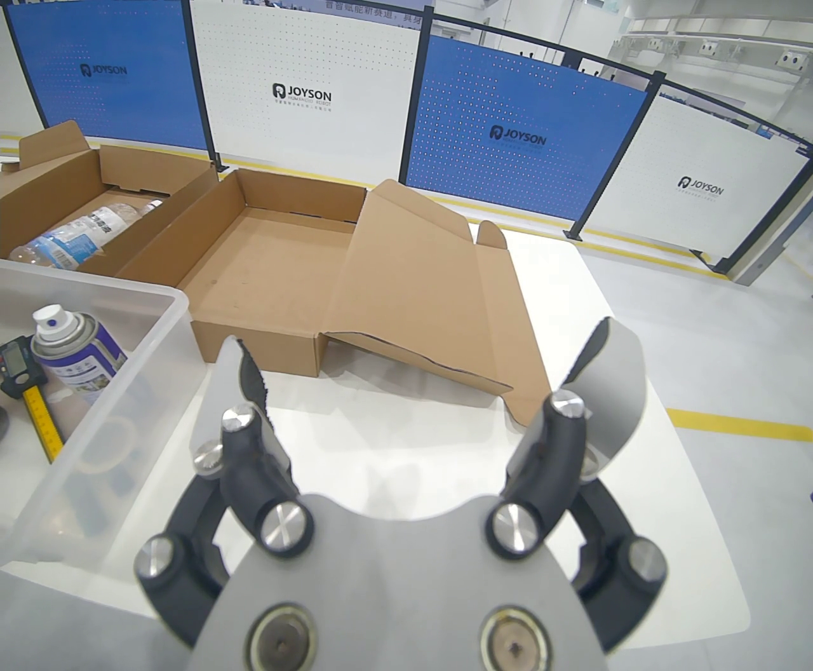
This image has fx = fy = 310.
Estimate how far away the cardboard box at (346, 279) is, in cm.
39.2
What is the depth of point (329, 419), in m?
0.29
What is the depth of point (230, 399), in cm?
9.1
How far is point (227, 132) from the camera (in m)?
2.24
